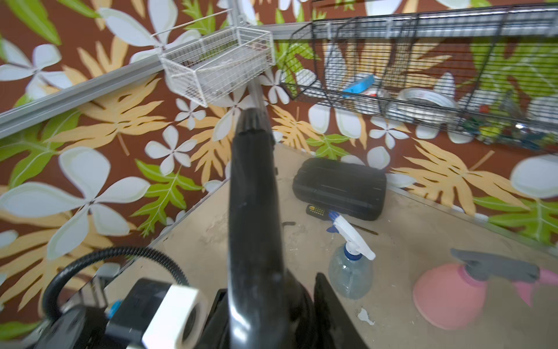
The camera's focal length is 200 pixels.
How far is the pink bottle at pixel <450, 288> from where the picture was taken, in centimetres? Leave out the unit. 30.5
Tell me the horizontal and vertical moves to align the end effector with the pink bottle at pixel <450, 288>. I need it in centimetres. 26.8 right, 19.8 down
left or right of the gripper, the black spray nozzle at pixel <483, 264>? right
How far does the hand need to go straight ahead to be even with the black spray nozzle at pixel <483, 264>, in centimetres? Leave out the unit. 12.1
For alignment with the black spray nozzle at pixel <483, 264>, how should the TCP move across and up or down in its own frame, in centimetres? 27.1 right, 12.8 down
